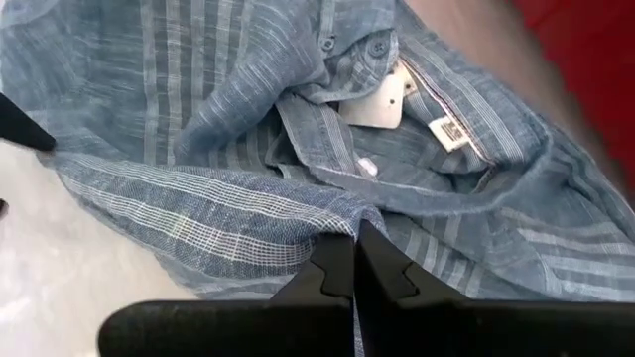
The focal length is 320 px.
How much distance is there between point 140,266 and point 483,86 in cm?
27.5

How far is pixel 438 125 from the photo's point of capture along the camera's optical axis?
8.16 inches

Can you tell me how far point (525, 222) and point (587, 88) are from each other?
12.8 cm

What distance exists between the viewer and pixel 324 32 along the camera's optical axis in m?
0.234

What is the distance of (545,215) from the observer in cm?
24.8

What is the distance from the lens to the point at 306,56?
211mm

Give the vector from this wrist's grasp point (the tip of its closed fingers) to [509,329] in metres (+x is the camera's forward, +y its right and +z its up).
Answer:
(-0.075, 0.010, 0.002)

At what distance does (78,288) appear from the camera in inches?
9.11

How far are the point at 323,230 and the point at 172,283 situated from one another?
190 mm

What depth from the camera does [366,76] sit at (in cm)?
22.8

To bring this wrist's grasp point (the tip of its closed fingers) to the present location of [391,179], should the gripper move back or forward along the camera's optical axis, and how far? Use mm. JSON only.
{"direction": "forward", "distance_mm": 112}

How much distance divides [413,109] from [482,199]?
7.4 cm

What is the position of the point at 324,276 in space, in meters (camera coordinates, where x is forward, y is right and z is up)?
(0.066, 0.001, -0.020)

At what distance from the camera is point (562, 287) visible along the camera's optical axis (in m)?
0.220

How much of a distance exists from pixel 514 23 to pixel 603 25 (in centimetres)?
7.8

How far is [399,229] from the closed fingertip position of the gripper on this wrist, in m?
0.133

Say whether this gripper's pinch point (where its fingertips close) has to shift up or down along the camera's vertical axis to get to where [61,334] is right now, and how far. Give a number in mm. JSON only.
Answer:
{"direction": "down", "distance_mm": 92}

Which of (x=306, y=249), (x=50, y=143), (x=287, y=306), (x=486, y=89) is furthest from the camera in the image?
(x=486, y=89)

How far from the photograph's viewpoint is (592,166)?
0.808 ft

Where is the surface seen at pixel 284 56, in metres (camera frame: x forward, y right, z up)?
(0.199, -0.022, 0.077)

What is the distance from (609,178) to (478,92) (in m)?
0.174

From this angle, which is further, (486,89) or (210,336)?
(486,89)

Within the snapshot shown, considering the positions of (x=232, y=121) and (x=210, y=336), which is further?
(x=232, y=121)

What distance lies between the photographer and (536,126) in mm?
194

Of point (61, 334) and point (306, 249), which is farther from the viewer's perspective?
point (61, 334)

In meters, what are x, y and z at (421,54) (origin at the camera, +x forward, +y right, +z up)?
(0.232, 0.074, 0.091)

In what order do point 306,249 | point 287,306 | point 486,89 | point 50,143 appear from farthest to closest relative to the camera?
point 486,89 → point 50,143 → point 306,249 → point 287,306
